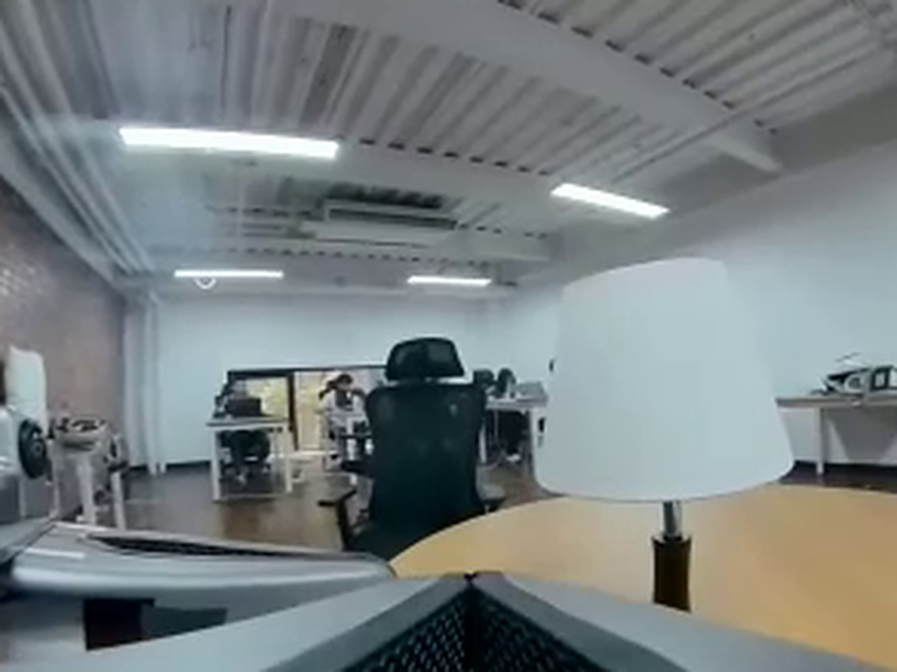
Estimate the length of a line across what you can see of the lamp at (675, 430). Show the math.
Real size ≈ 18.7 cm
Endpoints: (539, 471), (772, 401)
Size in the image = √((772 − 539)² + (471 − 401)²) = 243 px
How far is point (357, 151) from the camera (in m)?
3.56
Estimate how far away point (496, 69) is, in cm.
273.1
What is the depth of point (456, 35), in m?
2.07
